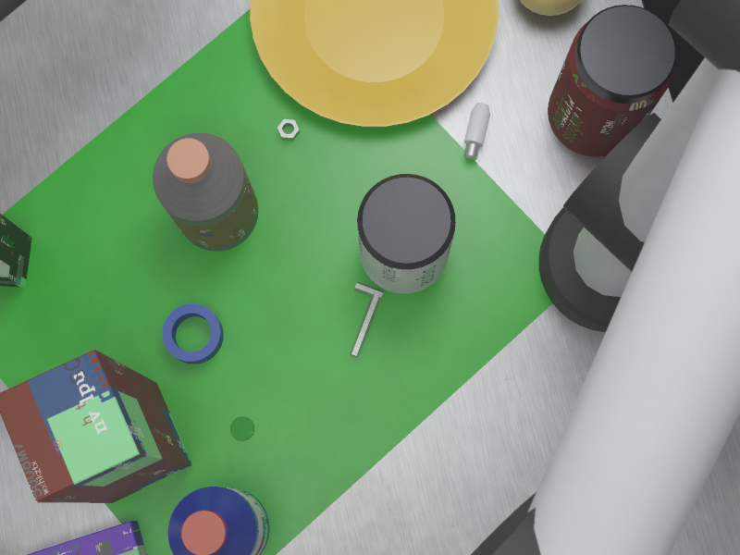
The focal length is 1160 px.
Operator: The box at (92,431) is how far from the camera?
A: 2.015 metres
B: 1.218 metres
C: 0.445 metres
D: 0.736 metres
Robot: D
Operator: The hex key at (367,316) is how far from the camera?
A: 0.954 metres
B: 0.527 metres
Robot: A
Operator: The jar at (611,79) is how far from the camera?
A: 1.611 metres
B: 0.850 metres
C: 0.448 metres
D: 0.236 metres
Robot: B
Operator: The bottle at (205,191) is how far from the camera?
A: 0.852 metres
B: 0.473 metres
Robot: A
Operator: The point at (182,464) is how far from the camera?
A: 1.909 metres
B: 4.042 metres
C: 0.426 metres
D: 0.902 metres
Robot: D
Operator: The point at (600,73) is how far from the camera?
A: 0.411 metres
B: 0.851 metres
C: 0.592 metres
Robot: B
